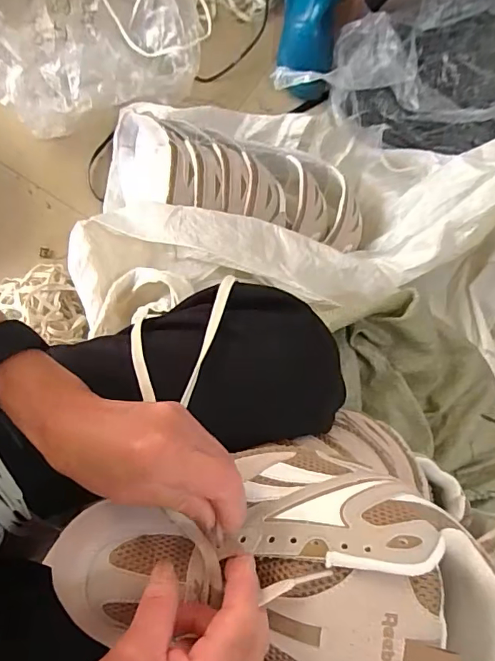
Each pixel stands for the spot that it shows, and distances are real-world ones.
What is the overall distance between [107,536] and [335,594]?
0.425 feet

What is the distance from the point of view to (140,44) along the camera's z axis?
94.7 cm

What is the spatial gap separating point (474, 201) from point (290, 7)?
52.2cm

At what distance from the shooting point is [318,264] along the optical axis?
672 mm

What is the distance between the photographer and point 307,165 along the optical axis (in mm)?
812

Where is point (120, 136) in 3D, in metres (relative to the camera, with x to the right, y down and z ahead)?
(-0.227, -0.301, 0.842)

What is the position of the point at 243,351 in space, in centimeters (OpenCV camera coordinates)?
(-0.7, 2.1, 31.7)

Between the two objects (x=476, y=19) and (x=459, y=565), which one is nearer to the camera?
(x=459, y=565)

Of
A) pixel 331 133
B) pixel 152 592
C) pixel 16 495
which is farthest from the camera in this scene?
pixel 331 133

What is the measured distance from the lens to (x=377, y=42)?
3.106 ft

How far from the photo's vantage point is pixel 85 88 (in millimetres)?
835

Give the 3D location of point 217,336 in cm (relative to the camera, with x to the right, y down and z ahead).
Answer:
(-2.5, 1.2, 32.4)

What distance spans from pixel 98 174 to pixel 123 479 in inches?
31.09

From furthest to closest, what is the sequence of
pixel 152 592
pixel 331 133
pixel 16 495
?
pixel 331 133 → pixel 16 495 → pixel 152 592

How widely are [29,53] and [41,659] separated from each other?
1.007m

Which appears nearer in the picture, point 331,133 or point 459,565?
point 459,565

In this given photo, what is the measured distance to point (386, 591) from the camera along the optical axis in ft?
0.731

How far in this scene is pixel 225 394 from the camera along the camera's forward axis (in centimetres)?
31.7

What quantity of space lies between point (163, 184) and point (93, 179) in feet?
0.432

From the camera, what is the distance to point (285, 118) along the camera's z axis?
878 mm

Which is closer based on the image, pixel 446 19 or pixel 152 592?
pixel 152 592

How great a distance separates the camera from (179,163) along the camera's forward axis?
0.683 meters

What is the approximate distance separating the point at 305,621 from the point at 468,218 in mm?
634
